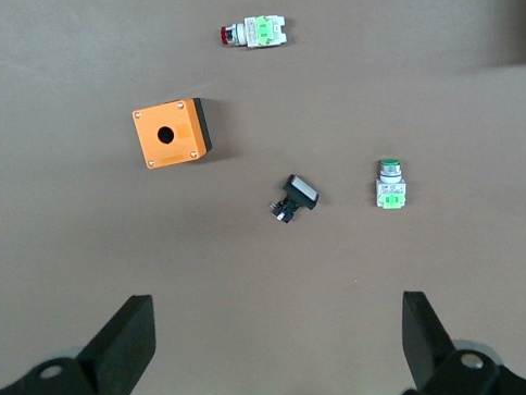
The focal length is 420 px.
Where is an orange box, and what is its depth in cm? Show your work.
Position in the image: (172, 128)
Endpoints: (141, 141), (205, 125)
Apparent size = √((205 − 141)² + (141 − 125)²) = 66 px
Real size ≈ 8.3 cm
Distance = focal length × real size / apparent size = 420 × 8.3 / 66 = 52.8 cm
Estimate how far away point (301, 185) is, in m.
0.579
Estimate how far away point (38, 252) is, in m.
0.636
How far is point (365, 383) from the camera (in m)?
0.650
